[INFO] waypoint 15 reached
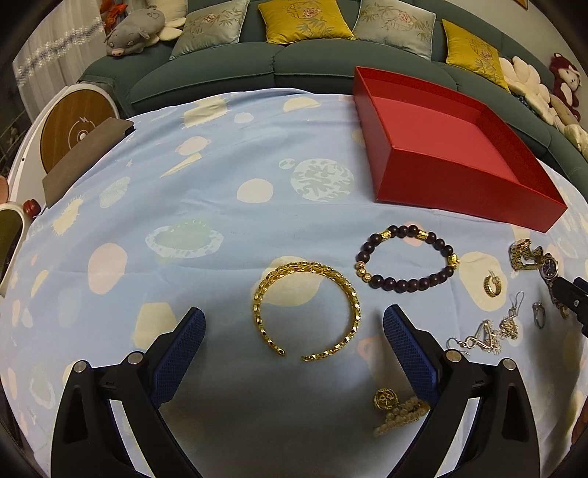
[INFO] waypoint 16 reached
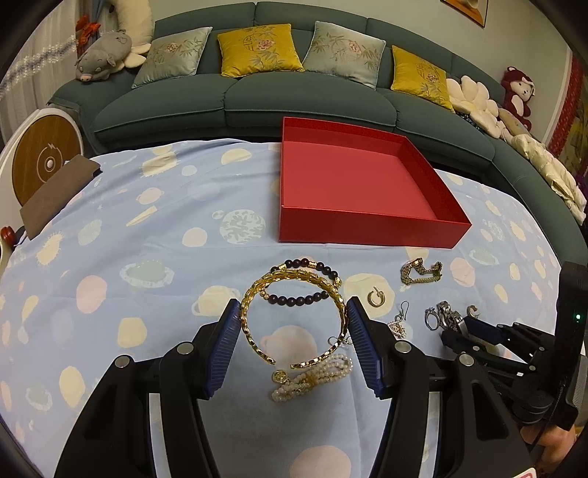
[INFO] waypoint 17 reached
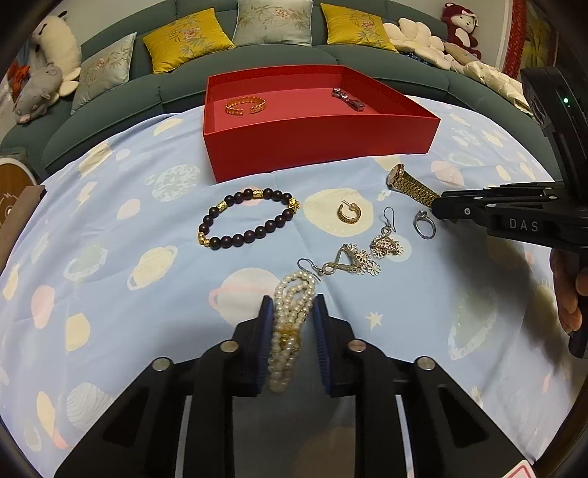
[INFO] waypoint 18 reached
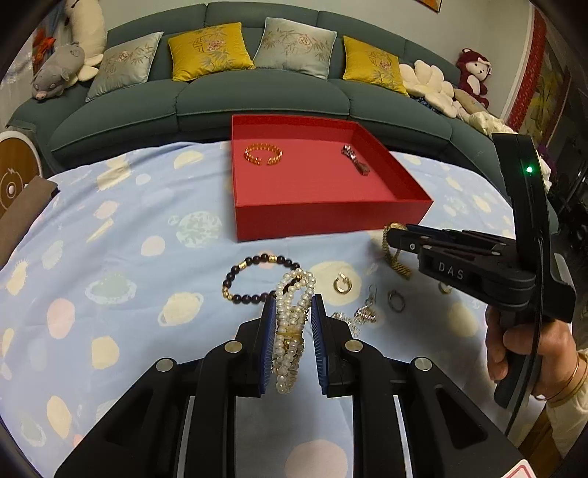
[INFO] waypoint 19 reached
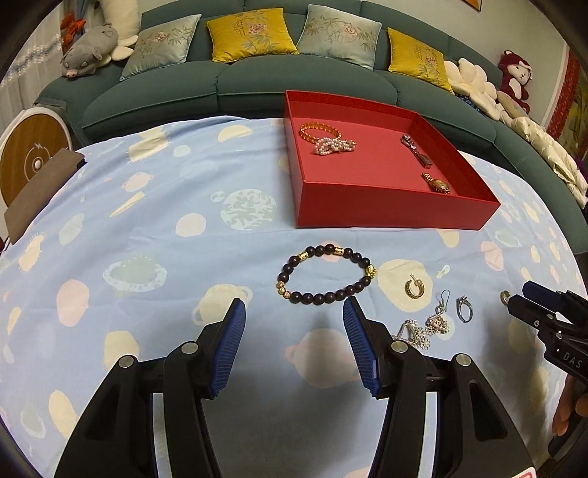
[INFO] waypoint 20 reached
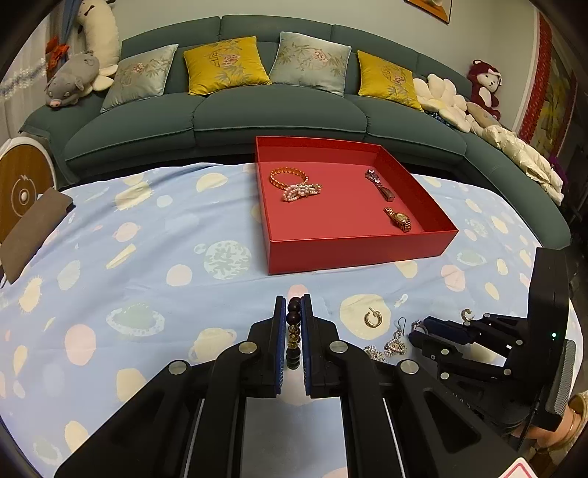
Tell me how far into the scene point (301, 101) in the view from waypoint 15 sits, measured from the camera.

26.5 cm

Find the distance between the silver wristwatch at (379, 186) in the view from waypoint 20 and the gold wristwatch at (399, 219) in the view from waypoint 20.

9.6 cm

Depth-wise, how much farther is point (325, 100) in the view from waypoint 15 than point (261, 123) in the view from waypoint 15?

3.5 cm

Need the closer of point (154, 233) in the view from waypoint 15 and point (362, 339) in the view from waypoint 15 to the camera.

Point (362, 339) in the view from waypoint 15

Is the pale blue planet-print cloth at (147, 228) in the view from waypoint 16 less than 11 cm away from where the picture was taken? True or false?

False

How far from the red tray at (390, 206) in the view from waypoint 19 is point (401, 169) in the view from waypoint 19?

13.2 cm

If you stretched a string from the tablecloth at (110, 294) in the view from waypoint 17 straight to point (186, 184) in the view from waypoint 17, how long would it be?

11.8 cm

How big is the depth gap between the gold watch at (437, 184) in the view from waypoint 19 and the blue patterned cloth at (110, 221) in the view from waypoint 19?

7.0 cm

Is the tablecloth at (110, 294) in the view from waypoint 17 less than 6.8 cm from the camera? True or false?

False

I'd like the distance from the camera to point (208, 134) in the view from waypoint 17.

14.3 cm

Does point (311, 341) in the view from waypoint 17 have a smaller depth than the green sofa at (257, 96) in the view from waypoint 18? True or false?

True

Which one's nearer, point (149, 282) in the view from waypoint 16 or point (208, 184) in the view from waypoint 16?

Point (149, 282) in the view from waypoint 16

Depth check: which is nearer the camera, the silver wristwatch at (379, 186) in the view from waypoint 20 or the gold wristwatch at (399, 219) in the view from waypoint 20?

The gold wristwatch

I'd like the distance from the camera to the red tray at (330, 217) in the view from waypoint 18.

22.8 cm

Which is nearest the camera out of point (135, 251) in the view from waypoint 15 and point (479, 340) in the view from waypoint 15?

Point (479, 340) in the view from waypoint 15

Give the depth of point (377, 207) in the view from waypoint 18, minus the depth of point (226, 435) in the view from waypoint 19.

13.4 cm

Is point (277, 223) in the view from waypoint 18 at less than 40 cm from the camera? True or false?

True

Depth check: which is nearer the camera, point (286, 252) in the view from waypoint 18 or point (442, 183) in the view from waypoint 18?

Point (286, 252) in the view from waypoint 18

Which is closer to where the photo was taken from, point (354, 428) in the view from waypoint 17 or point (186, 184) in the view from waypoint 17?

Point (354, 428) in the view from waypoint 17

